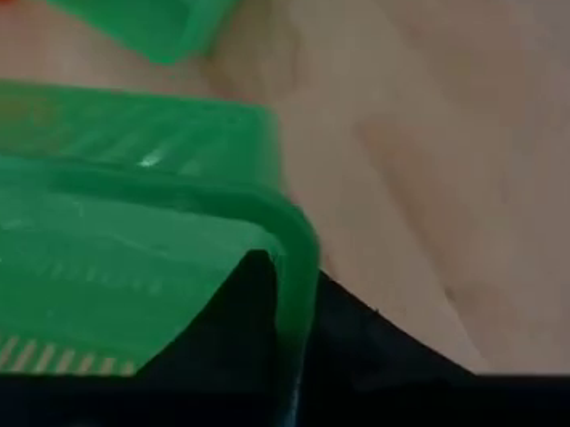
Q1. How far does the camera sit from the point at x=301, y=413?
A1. 8.4 cm

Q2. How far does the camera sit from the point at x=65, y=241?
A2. 16.9 cm

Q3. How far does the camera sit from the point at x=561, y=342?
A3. 28.2 cm

